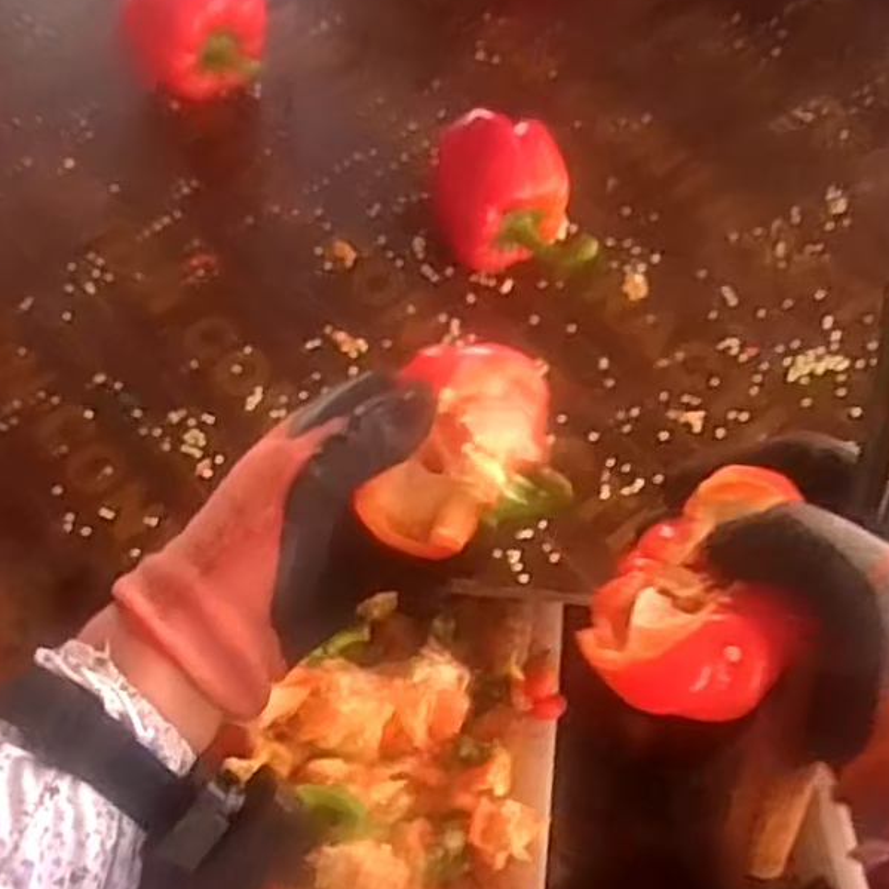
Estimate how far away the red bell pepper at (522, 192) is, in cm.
57.2
